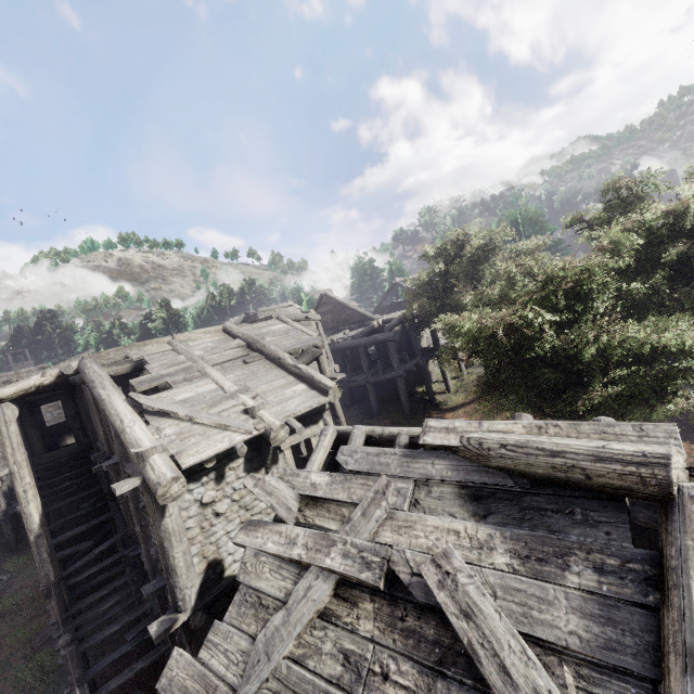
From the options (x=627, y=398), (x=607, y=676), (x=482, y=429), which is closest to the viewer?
(x=607, y=676)

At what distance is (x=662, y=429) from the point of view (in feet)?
10.5

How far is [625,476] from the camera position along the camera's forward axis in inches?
109

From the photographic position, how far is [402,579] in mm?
3293

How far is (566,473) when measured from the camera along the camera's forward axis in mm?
3115

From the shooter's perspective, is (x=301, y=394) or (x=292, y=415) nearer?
(x=292, y=415)

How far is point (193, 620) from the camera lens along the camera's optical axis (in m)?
6.95

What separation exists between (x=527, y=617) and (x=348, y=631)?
1.64 metres

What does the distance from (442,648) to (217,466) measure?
649 centimetres

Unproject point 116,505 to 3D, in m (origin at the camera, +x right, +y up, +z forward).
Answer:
(-8.25, -5.69, 12.42)

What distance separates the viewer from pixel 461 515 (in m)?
3.57

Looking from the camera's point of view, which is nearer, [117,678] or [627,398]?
[627,398]

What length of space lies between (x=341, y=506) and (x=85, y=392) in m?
11.6

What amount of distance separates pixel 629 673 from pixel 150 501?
7653 millimetres

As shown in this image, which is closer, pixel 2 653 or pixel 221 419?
pixel 221 419

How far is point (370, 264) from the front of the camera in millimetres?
51531

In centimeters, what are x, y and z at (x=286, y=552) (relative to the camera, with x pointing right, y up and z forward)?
(-74, -251, 424)

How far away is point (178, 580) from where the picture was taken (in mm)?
7047

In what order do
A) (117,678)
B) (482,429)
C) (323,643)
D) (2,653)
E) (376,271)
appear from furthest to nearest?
1. (376,271)
2. (2,653)
3. (117,678)
4. (482,429)
5. (323,643)

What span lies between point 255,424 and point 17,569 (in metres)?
23.7

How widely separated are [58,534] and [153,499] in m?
10.0

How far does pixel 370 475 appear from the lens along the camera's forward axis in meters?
4.54

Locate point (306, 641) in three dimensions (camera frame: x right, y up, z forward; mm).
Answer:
(-404, -2928, 3451)
